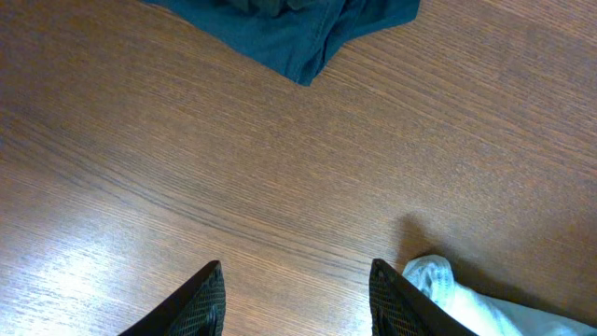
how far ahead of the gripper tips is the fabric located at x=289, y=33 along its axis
The fabric located at x=289, y=33: 16.5cm.
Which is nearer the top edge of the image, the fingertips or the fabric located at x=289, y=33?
The fabric located at x=289, y=33 is nearer the top of the image than the fingertips.
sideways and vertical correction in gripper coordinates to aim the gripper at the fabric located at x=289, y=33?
Move 0.7cm to the left and 6.4cm up.
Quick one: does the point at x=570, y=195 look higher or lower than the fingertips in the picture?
In the picture, the point at x=570, y=195 appears higher than the fingertips.
